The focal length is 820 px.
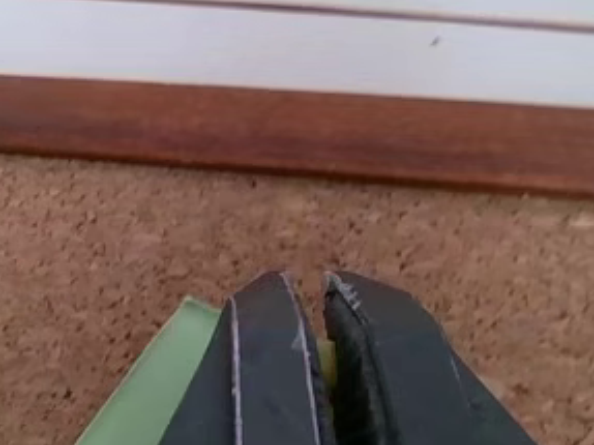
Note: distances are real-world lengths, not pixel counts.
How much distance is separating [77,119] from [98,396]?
0.177ft

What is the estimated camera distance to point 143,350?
4.45 inches

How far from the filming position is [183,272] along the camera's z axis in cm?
12.2

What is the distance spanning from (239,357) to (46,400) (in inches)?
1.71

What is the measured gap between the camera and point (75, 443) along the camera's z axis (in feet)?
0.344

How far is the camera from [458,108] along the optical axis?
0.139m

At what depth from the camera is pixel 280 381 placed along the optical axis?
7.5 centimetres

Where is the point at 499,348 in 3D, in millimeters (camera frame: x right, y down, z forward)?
(27, 17, 113)

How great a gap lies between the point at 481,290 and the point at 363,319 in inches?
1.57

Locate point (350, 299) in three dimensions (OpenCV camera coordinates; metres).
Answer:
(0.006, 0.008, 0.090)

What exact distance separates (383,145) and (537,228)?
0.027 metres

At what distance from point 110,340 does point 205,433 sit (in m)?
0.049

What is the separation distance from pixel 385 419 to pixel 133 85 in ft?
0.309

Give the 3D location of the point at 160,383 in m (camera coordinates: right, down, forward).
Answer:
(-0.019, 0.022, 0.109)

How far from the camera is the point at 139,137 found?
13.8cm

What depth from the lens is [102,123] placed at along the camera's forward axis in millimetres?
141

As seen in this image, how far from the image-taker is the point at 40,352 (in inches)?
4.48

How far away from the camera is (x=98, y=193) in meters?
0.133
